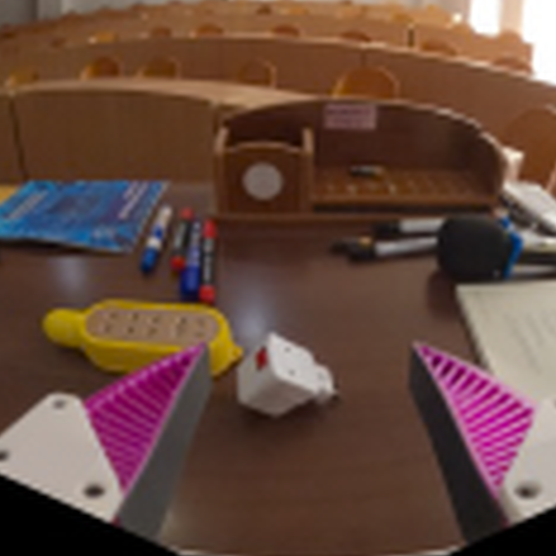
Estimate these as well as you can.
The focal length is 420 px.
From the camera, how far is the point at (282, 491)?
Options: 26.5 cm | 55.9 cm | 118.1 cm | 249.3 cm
26.5 cm
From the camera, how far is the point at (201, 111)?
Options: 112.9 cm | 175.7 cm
175.7 cm
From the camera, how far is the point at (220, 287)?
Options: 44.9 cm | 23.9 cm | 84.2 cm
44.9 cm
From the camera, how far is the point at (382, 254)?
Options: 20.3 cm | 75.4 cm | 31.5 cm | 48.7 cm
48.7 cm
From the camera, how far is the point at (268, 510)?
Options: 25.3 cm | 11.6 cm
25.3 cm
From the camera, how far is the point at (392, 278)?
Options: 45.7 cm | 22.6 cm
45.7 cm
